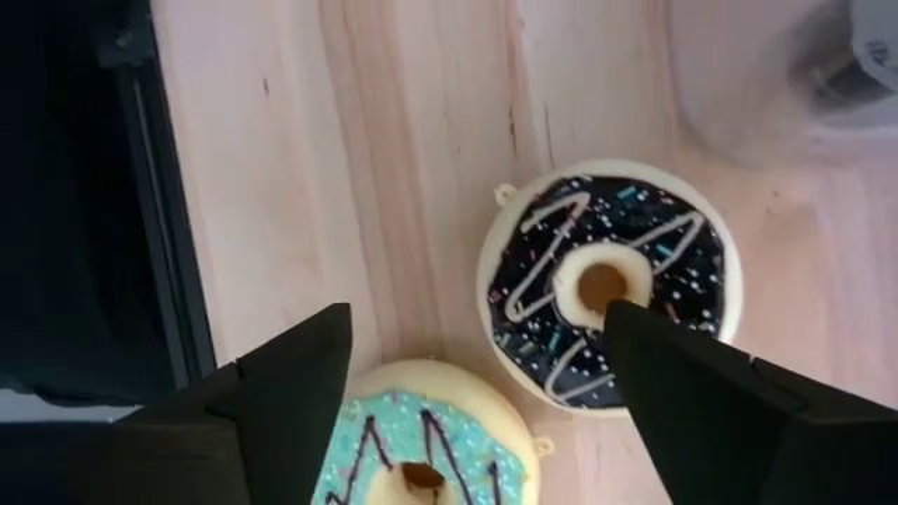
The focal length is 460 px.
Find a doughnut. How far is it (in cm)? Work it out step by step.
Pixel: (609, 233)
Endpoints: (484, 327), (733, 244)
Apparent span = sqrt((733 - 484)^2 + (327 - 244)^2) = 262 px
Actual span ≈ 7.8 cm
Depth = focal length * actual span / apparent span = 460 * 7.8 / 262 = 13.7 cm
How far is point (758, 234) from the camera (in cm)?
15.4
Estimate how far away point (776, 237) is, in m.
0.15
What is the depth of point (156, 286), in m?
0.19
